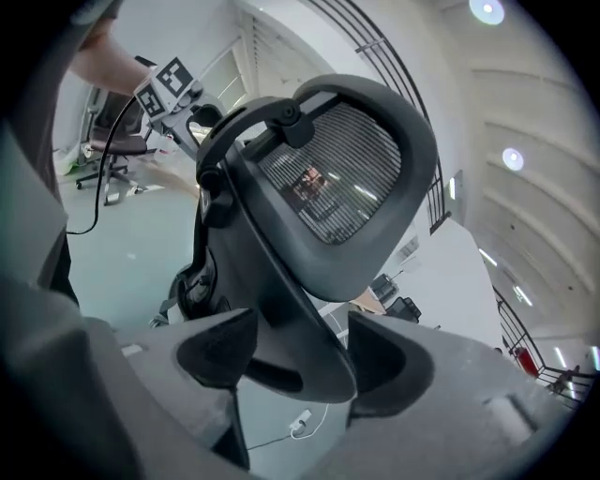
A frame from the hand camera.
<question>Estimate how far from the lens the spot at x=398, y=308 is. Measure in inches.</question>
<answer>Depth: 89.8in.</answer>
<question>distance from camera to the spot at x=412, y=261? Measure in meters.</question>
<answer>Depth: 2.318m.</answer>
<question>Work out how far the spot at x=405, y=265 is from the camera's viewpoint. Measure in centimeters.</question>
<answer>That's 242.1cm.</answer>
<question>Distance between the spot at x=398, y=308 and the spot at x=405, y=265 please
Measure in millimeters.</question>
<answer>Looks like 864mm.</answer>
